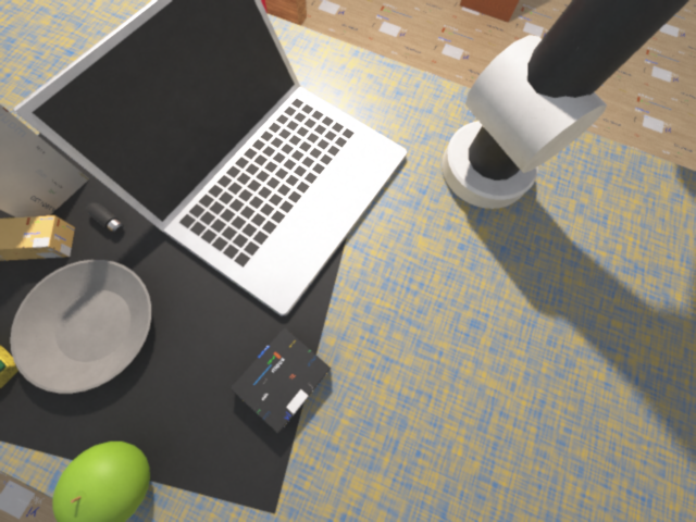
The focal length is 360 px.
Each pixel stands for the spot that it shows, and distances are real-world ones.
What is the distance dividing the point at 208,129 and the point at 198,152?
0.033m

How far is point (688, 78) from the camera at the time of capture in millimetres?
1883

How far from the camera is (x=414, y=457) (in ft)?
1.360

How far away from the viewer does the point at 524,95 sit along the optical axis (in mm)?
378

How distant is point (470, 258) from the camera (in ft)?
1.633

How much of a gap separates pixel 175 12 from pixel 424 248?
411 millimetres

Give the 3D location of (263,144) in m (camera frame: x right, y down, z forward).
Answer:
(-0.125, -0.173, 0.525)

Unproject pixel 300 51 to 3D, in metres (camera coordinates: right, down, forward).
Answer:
(-0.080, -0.355, 0.603)

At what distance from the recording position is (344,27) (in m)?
1.880

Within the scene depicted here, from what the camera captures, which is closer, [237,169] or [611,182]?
[237,169]

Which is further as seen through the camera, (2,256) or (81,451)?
(2,256)

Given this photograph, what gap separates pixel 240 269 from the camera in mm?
464

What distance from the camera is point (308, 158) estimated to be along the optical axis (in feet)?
1.710

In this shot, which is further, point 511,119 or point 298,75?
point 298,75

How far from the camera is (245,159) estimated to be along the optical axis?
0.516 metres

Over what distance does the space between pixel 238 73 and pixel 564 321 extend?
0.550m

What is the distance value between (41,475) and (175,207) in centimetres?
33.7
